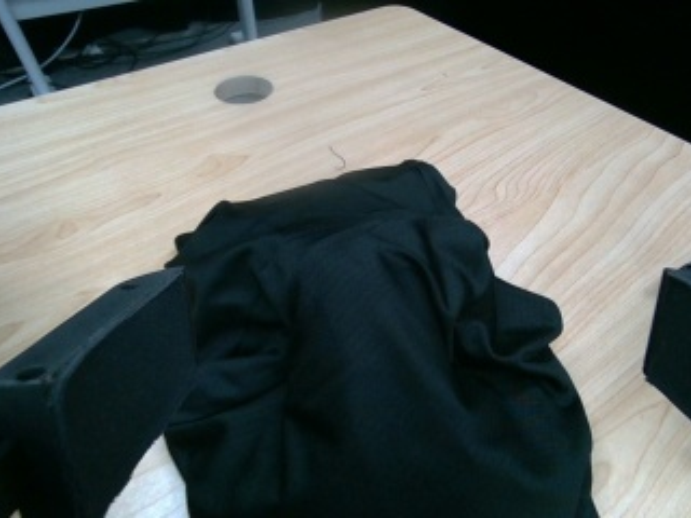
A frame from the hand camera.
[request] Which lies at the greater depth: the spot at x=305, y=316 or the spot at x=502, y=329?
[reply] The spot at x=502, y=329.
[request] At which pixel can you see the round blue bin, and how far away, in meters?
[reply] I can't see the round blue bin here.
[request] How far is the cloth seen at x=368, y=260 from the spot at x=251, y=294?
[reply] 0.053 meters.
